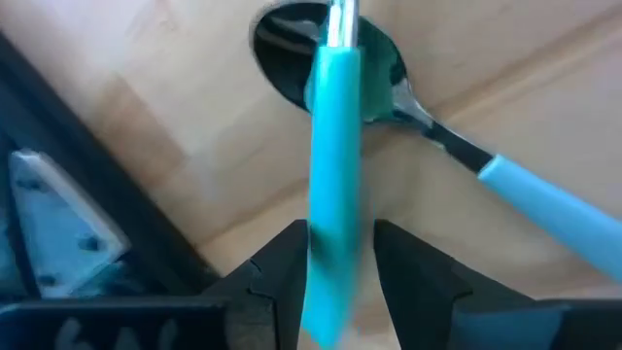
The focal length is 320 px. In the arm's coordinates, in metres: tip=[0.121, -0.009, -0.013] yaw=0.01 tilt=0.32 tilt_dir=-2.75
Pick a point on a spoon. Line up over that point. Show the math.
Spoon: pixel (573, 220)
Where the gripper would land: (342, 233)
Error right in the image: about 0.063 m
Error up in the image: about 0.017 m
Image right, in the arm's axes = (cos(yaw), sin(yaw)) = (cos(0.01), sin(0.01)) = (1.000, 0.010)
Image up, in the arm's axes = (-sin(yaw), cos(yaw)) = (-0.010, 1.000)
Move = error right * image right + error up * image up = 0.063 * (1.000, 0.010) + 0.017 * (-0.010, 1.000) = (0.063, 0.018) m
Goal = tip + move = (0.121, -0.009) + (0.063, 0.018) = (0.184, 0.009) m
Length of the move = sqrt(0.063^2 + 0.018^2) = 0.066 m
Lined up already (within 0.02 m)? 0.066 >= 0.02, so no
